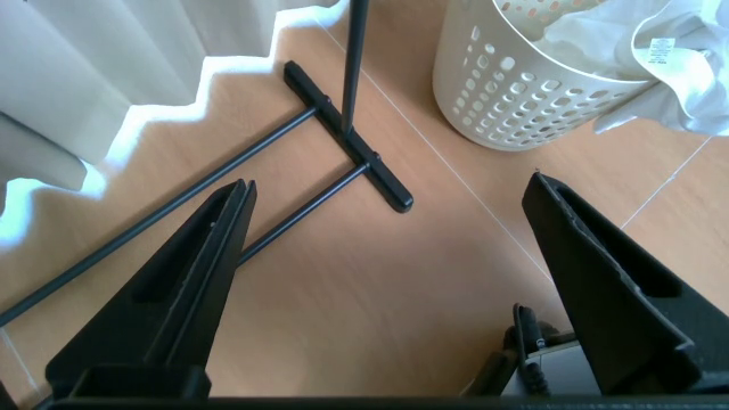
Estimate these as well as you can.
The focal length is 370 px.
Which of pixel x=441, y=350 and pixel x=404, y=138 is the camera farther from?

pixel x=404, y=138

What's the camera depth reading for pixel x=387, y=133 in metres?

about 0.811 metres

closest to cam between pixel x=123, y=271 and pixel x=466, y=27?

pixel x=466, y=27

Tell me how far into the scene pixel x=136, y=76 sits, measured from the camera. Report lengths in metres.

about 0.656 metres

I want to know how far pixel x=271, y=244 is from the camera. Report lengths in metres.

about 0.726 metres

